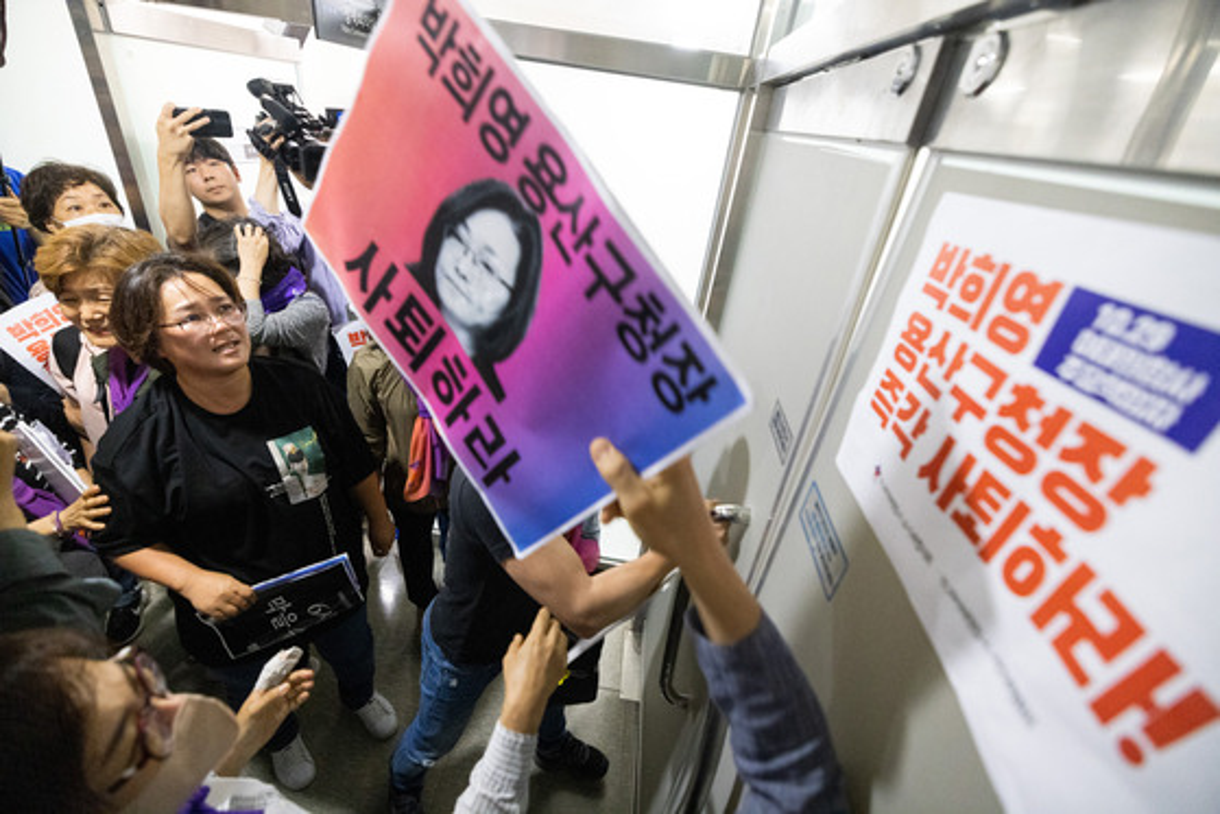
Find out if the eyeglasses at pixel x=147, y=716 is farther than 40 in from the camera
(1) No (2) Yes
1
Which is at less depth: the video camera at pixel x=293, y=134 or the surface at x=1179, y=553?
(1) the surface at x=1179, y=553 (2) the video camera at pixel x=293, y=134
1
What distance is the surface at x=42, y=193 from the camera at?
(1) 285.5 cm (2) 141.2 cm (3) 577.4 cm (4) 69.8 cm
2
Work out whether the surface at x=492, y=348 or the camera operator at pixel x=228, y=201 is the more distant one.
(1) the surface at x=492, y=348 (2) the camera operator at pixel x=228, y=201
2
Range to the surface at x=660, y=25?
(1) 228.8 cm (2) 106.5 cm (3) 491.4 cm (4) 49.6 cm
2
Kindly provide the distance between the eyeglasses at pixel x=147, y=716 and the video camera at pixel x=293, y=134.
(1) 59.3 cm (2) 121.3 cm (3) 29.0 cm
2
